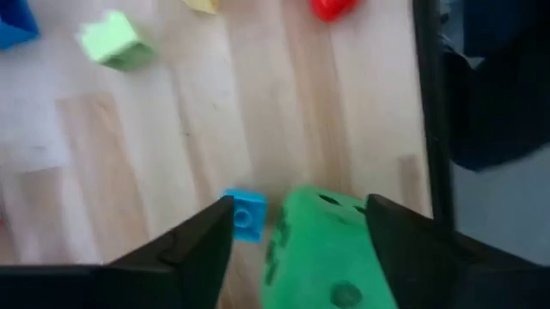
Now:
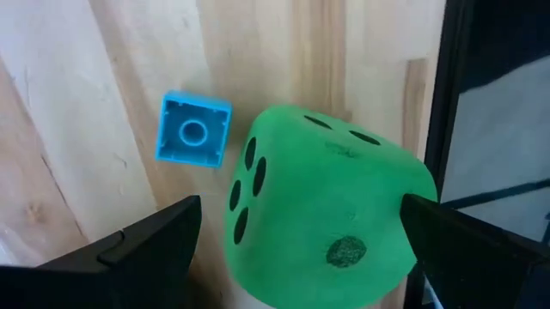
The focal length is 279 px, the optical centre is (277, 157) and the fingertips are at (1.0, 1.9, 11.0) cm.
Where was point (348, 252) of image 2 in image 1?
[348, 297]
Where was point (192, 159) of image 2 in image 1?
[242, 237]
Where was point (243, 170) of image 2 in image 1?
[277, 234]
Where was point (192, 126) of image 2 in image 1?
[241, 214]
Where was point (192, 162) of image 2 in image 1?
[242, 239]
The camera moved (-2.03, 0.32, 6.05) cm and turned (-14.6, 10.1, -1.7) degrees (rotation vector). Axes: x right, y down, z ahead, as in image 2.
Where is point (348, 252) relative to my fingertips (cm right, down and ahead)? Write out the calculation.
Same point in image 1: (348, 297)
Lens distortion: small
Corrected for the turn = (348, 297) rotated by (14.6, -10.1, 1.7) degrees = (291, 215)
Disparity in x = 291 - 348 = -57 px
Pixels from centre = 291 - 277 = 14 px
Depth = (focal length * move right - pixels from centre * move ahead) / disparity = (279 * (-2.03) - 14 * 6.05) / (-57) = (-566.37 - 84.7) / (-57) = -651.07 / (-57) = 11.4 cm
Right of the camera = (x - centre x) * depth / focal length = (348 - 277) * 11.4 / 279 = 2.9 cm
Down from the camera = (y - centre y) * depth / focal length = (252 - 157) * 11.4 / 279 = 3.9 cm
From the fingertips = (right, down, depth) - fingertips = (2.9, 3.9, 11.4) - (1.0, 1.9, 11.0) = (1.9, 2.0, 0.4) cm
Is that point where the fingertips would close? no
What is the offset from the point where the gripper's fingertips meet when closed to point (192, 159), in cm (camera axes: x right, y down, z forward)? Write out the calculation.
Same point in image 1: (242, 237)
Lens distortion: small
Corrected for the turn = (242, 237) rotated by (14.6, -10.1, 1.7) degrees = (191, 163)
Disparity in y = 163 - 159 = 4 px, too small to triangulate
Depth ≈ 13.7 cm
Right of the camera = (x - centre x) * depth / focal length = (192 - 277) * 13.7 / 279 = -4.2 cm
Down from the camera = (y - centre y) * depth / focal length = (159 - 157) * 13.7 / 279 = 0.1 cm
From the fingertips = (right, down, depth) - fingertips = (-4.2, 0.1, 13.7) - (1.0, 1.9, 11.0) = (-5.2, -1.8, 2.7) cm
Is that point where the fingertips would close? no
